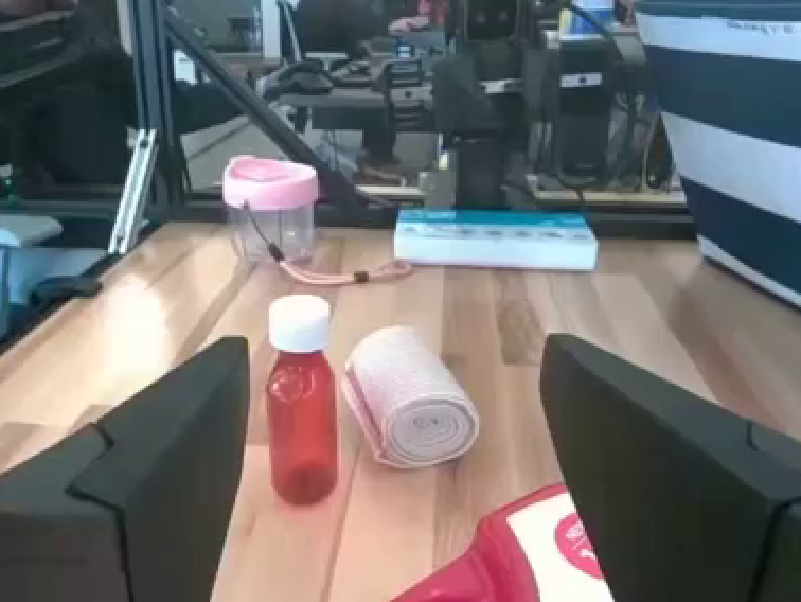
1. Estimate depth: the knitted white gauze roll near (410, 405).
Roughly 36.6 cm.
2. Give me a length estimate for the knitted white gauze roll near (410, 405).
Around 8.5 cm, longest side.
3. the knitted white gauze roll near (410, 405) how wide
6.0 cm wide.
